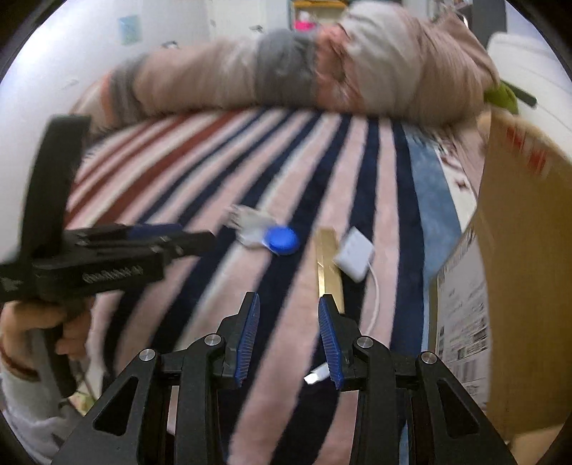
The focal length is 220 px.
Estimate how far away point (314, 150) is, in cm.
34.9
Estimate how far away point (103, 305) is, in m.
0.181
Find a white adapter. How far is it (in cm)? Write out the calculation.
Location: (354, 257)
Endpoints: (341, 243), (369, 266)
Apparent span = √((369 − 341)² + (266 − 243)²) = 36 px
Actual span ≈ 3.3 cm
Distance = focal length × actual span ÷ apparent span = 220 × 3.3 ÷ 36 = 20.2 cm
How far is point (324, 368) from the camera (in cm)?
14.8
